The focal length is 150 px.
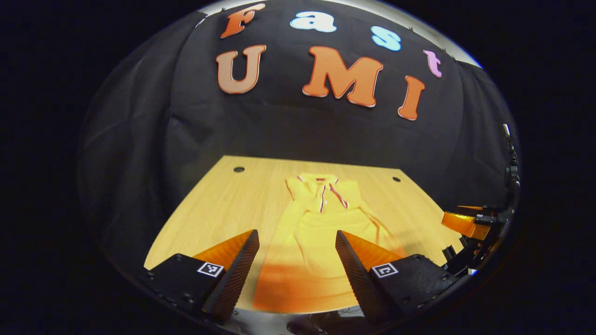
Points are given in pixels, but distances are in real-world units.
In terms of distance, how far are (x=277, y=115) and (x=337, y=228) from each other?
0.592 m

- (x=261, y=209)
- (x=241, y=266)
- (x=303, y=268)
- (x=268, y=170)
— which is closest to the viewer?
(x=241, y=266)

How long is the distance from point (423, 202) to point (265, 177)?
768 millimetres

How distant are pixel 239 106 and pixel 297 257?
73.2 centimetres

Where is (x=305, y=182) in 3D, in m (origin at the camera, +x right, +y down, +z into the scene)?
(0.032, 0.050, 0.606)

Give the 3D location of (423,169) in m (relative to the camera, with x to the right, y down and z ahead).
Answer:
(0.772, -0.012, 0.669)

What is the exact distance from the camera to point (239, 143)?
733 mm

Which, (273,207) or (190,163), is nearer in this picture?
(273,207)

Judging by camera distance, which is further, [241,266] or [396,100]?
[396,100]

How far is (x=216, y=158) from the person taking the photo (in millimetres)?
757

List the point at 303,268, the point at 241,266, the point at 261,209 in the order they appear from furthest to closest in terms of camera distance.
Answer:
the point at 261,209 → the point at 303,268 → the point at 241,266

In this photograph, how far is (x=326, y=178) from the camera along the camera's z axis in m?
0.651

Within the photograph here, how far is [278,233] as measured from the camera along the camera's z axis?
14.11 inches

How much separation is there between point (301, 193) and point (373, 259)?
0.446 metres

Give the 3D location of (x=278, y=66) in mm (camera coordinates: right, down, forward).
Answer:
(-87, -540, 514)

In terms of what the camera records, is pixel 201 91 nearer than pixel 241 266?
No

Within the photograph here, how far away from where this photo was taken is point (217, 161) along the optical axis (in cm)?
75.8

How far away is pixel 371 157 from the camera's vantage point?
74.4cm

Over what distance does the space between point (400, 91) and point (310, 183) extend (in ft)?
2.283

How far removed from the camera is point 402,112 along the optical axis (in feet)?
1.847

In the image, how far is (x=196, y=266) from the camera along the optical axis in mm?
61

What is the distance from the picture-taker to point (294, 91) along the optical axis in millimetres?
585

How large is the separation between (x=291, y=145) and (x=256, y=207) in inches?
16.53
